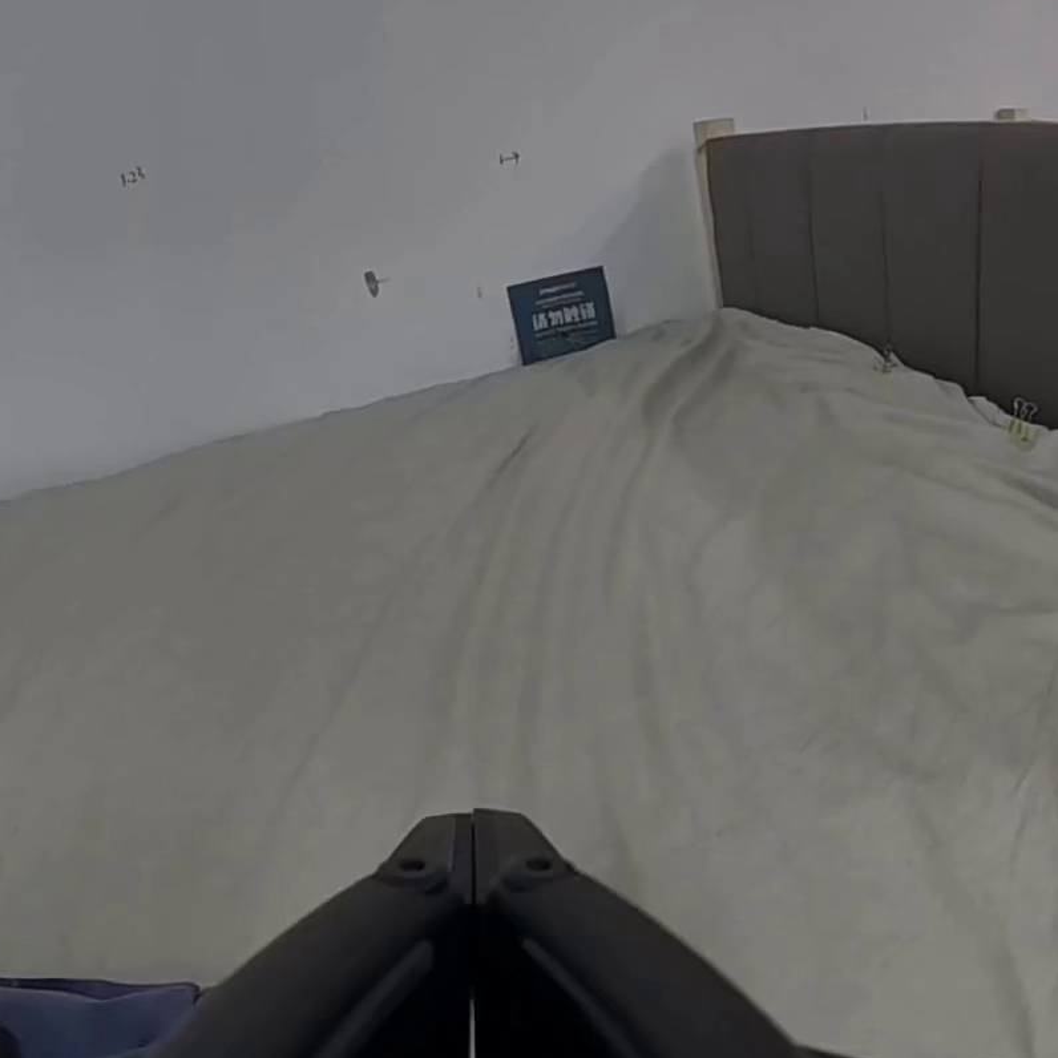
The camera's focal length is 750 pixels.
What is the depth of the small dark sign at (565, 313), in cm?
136.1
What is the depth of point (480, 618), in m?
0.557
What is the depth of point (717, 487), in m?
0.642
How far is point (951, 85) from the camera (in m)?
1.214
